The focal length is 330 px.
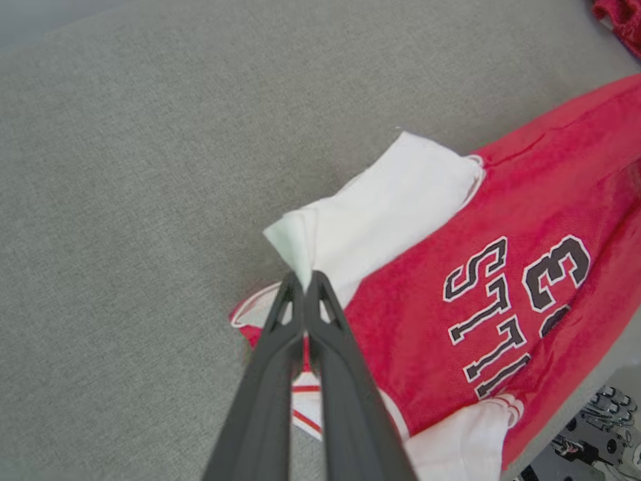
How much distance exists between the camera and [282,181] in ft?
0.71

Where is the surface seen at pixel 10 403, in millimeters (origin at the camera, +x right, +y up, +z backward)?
(-174, -92, -165)

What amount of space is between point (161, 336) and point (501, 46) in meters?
0.36

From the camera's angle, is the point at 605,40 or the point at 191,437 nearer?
the point at 191,437

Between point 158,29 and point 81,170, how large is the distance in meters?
0.12

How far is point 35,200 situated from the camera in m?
0.19

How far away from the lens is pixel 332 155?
0.746 feet

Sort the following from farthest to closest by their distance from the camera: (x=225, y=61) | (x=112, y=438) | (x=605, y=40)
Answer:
(x=605, y=40) > (x=225, y=61) > (x=112, y=438)

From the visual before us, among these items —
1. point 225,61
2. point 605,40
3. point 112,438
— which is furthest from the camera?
point 605,40

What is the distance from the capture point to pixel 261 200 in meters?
0.21

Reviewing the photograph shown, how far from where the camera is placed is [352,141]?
9.18 inches

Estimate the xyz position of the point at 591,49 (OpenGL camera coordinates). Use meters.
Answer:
(0.272, 0.192, -0.327)

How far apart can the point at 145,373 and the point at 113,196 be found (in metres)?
0.11

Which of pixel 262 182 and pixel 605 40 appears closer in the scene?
pixel 262 182

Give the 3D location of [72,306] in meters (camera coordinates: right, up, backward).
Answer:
(-0.146, -0.039, -0.180)

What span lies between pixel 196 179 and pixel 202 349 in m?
0.11

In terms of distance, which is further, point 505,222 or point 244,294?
point 505,222

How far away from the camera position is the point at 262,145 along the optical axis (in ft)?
0.72

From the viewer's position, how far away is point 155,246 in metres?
0.19

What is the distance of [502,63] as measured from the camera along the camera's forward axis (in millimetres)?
290

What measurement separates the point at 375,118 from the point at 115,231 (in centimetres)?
19.6

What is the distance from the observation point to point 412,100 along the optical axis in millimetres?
255
